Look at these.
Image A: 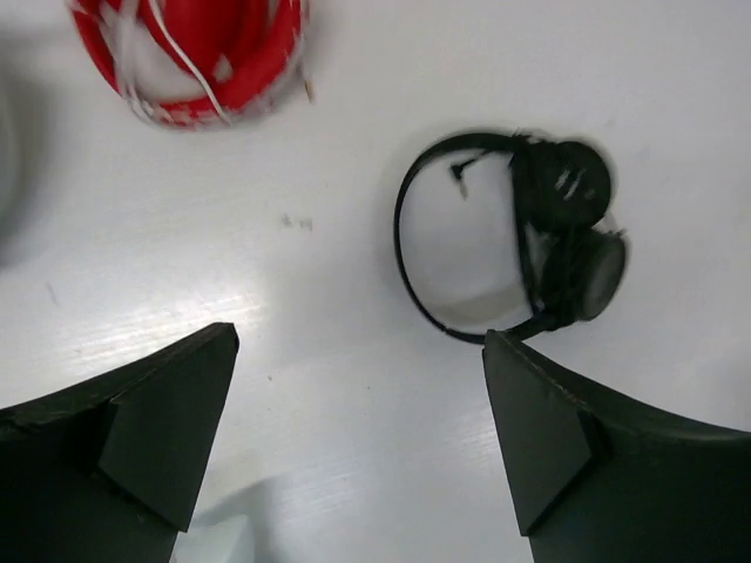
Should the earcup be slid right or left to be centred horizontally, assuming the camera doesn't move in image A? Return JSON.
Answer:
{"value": "left"}
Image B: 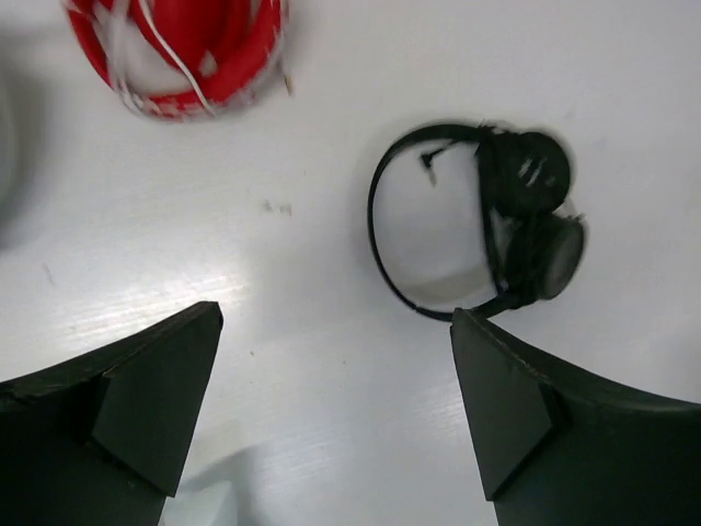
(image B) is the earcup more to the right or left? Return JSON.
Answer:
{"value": "right"}
